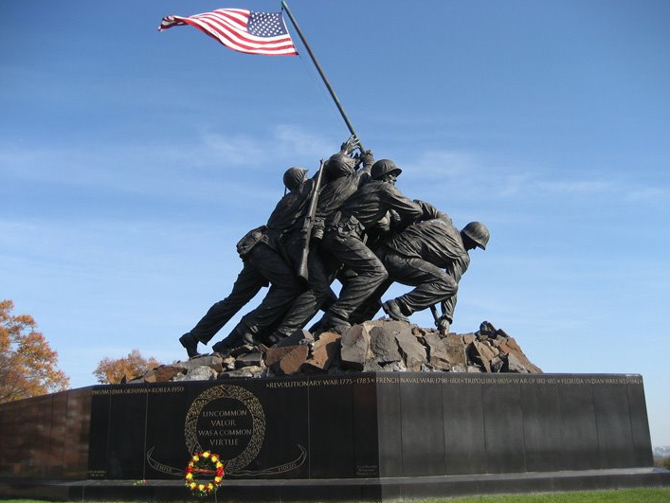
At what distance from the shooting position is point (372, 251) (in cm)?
1342

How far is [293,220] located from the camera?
13456 mm

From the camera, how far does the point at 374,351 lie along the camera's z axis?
10968 mm

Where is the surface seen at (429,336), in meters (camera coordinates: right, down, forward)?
(1.60, 1.44, 11.87)

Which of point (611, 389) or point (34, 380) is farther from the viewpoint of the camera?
point (34, 380)

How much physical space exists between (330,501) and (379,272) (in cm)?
450

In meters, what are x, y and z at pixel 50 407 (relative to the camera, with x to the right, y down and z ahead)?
(-5.05, 2.78, 12.53)

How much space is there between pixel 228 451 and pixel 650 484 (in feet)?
21.3

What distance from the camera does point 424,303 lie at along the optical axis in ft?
41.8

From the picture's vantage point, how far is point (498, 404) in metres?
10.8

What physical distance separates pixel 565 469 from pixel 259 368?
5.01 metres

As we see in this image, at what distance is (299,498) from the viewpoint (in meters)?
9.47

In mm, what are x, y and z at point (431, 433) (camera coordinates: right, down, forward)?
(1395, 2625, 10169)

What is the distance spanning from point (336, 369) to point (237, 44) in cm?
747

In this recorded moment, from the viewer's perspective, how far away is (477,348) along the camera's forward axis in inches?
470

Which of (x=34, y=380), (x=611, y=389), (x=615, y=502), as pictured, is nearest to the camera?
(x=615, y=502)

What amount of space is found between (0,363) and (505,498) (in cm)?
3059

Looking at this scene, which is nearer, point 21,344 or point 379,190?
point 379,190

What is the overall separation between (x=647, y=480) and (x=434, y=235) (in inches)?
215

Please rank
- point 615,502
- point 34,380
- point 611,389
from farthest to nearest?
point 34,380
point 611,389
point 615,502

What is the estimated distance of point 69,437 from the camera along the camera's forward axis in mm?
11720

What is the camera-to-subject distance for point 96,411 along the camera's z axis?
11.4 metres

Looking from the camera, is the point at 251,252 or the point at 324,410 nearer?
the point at 324,410
